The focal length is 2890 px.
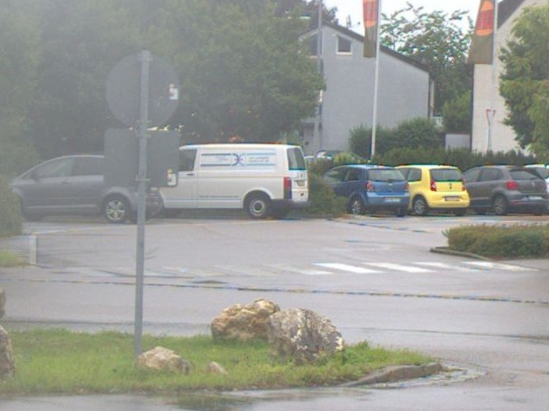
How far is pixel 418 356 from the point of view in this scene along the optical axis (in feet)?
73.4

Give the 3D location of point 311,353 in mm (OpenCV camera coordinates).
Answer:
(270, 1055, 20697)

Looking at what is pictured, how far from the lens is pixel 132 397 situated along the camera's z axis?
1820cm

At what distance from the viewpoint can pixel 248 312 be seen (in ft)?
81.0

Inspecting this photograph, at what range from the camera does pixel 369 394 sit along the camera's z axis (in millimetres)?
19284

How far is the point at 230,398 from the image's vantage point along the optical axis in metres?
18.7

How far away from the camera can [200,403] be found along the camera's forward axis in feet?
62.0

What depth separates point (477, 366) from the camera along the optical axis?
73.7 feet

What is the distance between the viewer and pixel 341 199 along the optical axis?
79.4 m

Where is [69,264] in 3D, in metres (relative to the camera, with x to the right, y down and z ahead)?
(-3.23, 0.92, 45.48)

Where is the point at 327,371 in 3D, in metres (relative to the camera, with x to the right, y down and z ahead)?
(0.37, 1.16, 20.28)

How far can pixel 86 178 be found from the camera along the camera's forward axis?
6578 cm
